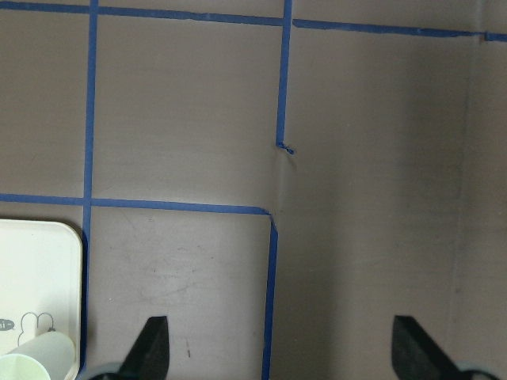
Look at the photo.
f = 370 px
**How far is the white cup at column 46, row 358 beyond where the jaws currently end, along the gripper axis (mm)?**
Looks like 233 millimeters.

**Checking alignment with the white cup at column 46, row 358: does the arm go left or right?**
I'm going with left.

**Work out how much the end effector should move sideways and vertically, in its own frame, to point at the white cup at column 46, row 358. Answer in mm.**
Shift 249 millimeters left and 158 millimeters down.

